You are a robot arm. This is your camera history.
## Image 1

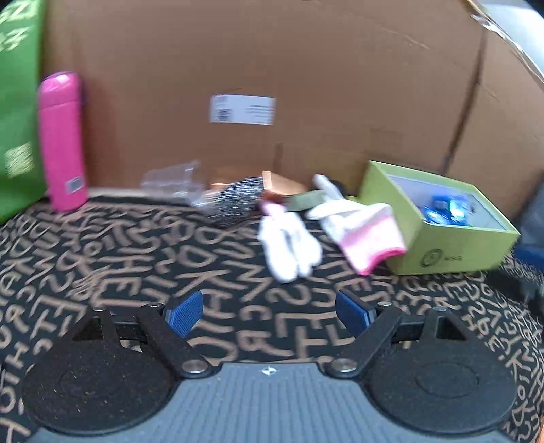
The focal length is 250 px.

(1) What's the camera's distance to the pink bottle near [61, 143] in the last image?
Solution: Approx. 23.7cm.
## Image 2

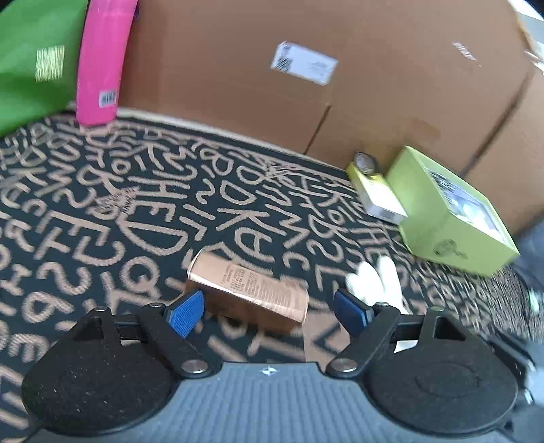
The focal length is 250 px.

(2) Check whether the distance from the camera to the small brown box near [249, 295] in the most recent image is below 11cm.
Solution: No.
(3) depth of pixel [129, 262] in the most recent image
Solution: Approx. 16.9cm.
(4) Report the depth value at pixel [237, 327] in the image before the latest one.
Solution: Approx. 20.8cm.
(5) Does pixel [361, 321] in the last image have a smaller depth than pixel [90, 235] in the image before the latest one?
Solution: Yes.
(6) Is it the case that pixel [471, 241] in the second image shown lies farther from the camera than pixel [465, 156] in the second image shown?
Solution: No.
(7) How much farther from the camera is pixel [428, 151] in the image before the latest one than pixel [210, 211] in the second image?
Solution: 14.1cm.
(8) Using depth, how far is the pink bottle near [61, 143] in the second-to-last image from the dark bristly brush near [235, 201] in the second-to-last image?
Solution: Approx. 25.7cm.
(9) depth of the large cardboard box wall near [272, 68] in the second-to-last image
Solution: Approx. 27.8cm.
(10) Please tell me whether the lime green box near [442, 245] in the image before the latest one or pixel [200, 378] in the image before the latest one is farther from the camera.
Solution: The lime green box near [442, 245] in the image before the latest one.
